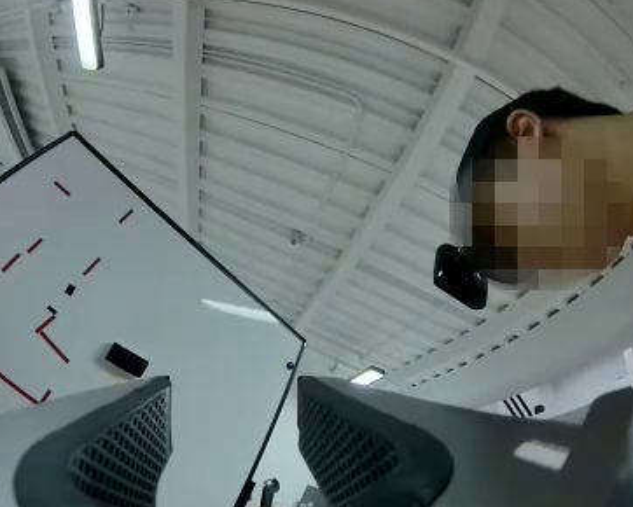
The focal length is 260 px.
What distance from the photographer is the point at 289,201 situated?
85.91 inches

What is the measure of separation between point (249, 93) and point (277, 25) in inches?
18.89

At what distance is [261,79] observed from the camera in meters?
1.50

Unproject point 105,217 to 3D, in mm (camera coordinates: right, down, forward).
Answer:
(-603, -109, 603)

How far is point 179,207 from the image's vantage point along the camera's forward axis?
228.1 centimetres

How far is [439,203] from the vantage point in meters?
1.88

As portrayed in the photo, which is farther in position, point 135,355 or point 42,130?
point 42,130

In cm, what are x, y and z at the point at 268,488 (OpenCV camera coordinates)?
(-40.4, 293.9, 263.9)

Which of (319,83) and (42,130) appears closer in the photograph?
(319,83)

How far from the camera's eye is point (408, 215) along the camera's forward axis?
79.53 inches

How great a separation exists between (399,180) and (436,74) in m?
0.66

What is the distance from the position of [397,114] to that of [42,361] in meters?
1.95

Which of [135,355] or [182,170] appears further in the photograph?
[182,170]

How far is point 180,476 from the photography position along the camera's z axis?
21.21 inches

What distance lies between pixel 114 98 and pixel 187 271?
2215 millimetres

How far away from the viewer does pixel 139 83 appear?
62.47 inches

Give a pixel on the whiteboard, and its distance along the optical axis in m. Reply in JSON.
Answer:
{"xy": [83, 280], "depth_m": 0.508}

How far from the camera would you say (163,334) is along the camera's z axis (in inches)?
25.31
